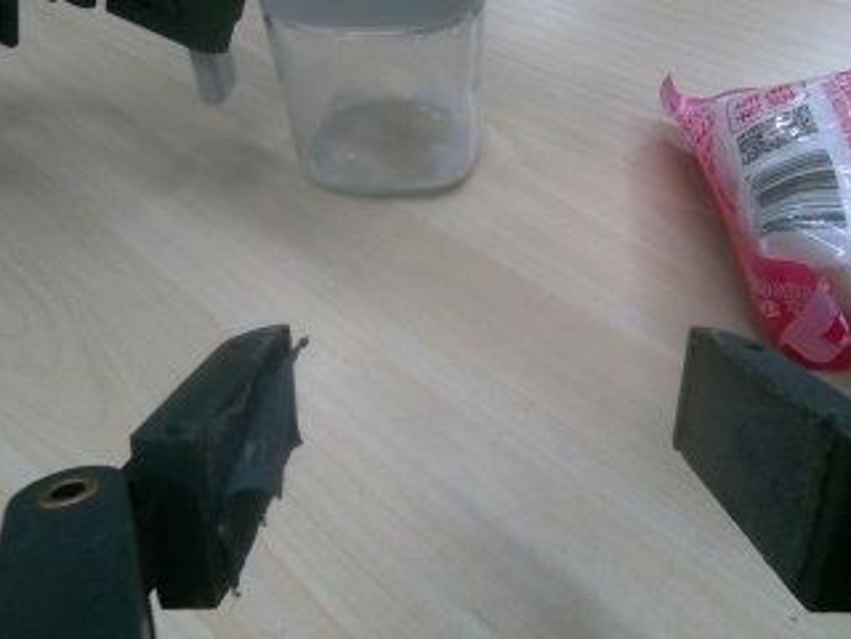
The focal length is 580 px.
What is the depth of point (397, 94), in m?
0.190
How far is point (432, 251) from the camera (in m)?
0.209
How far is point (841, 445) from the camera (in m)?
0.067
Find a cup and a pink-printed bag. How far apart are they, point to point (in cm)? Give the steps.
Cup: at (376, 59), depth ≈ 17.4 cm
Pink-printed bag: at (847, 155), depth ≈ 15.5 cm
Gap across the image ≈ 13.4 cm
Depth gap = 17.4 − 15.5 = 1.9 cm
Total distance = √(gap across the image² + depth gap²) = √(13.4² + 1.9²) = 13.5 cm
